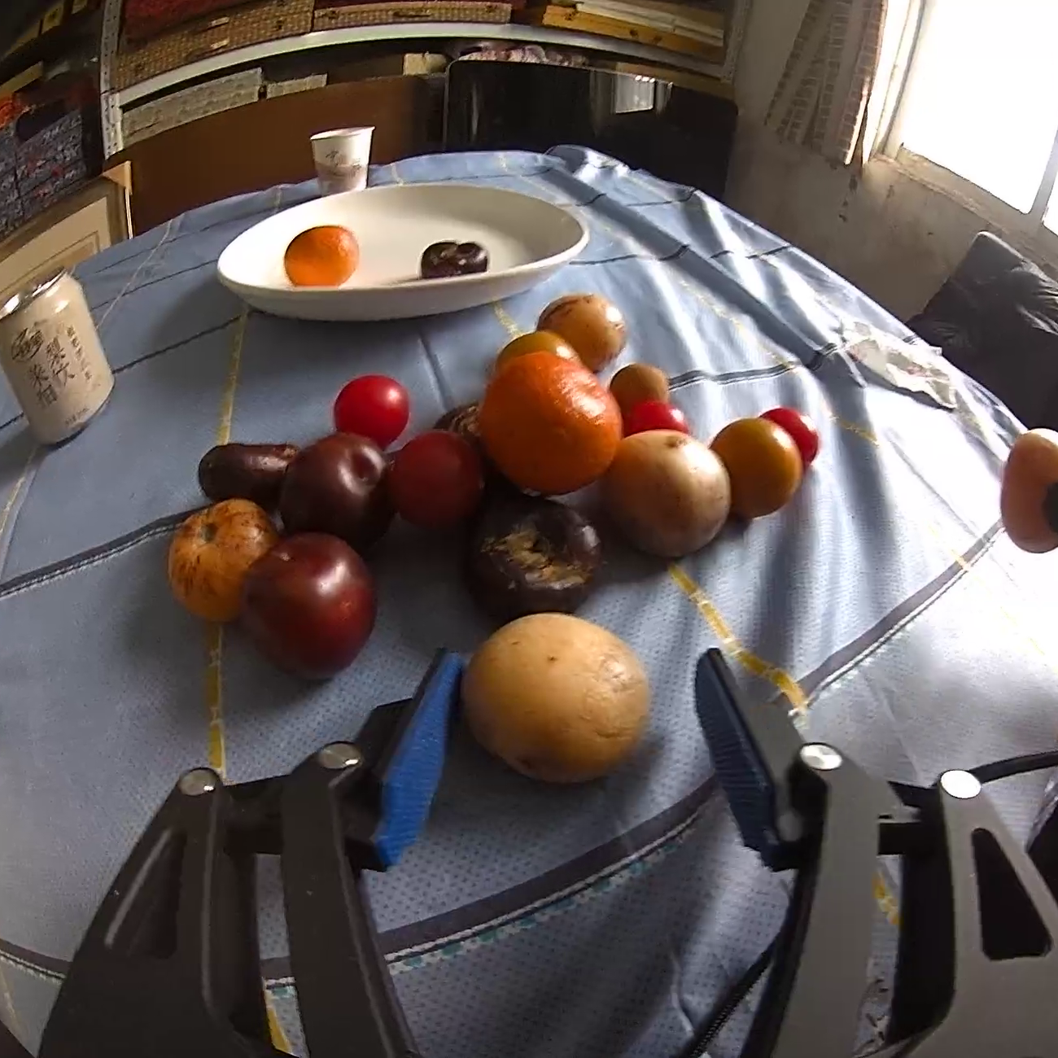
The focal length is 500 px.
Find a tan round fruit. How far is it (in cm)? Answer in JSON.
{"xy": [557, 698], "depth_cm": 10.2}
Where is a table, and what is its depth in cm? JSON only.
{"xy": [871, 570], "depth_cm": 17.5}
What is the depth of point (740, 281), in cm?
36.1
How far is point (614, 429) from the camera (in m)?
0.151
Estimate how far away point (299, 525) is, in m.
0.134
